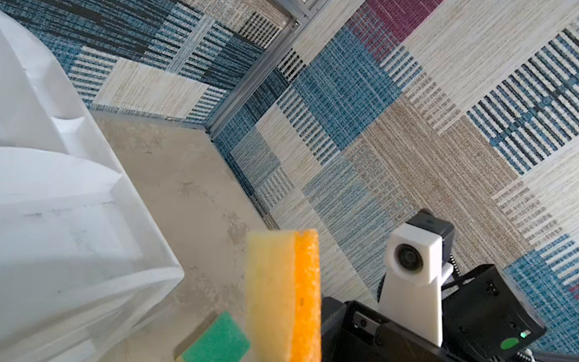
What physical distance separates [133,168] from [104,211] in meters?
0.399

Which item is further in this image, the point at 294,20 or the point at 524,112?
the point at 294,20

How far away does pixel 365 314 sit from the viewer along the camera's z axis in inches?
10.98

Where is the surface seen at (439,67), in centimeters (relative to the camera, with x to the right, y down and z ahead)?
(32.0, -22.8, 74.3)

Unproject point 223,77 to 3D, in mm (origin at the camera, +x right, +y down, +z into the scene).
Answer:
(-165, -242, 885)

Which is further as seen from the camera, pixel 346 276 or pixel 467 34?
pixel 346 276

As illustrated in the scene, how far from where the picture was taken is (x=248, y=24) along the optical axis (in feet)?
2.597

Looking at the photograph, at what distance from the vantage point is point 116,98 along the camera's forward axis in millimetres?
715

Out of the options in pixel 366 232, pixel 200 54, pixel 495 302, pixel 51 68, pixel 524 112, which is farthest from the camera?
pixel 366 232

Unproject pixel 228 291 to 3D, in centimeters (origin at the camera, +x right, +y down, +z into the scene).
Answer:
(-11.0, 18.6, 63.5)

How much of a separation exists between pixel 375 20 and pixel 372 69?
10.1cm

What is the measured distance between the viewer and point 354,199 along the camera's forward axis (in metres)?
0.849

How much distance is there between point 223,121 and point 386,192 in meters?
0.488

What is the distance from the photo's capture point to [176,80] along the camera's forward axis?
787 millimetres

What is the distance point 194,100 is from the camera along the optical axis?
0.877 m

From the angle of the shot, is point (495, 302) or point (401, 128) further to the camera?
point (401, 128)

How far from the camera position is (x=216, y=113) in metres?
0.990

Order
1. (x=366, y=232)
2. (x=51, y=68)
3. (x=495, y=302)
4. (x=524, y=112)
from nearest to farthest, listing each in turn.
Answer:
(x=495, y=302), (x=51, y=68), (x=524, y=112), (x=366, y=232)

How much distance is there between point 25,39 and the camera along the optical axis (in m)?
0.291

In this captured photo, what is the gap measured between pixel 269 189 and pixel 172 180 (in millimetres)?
296

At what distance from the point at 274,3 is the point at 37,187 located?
0.662m

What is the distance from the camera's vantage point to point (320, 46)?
0.856 m

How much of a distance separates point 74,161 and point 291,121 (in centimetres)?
69.3
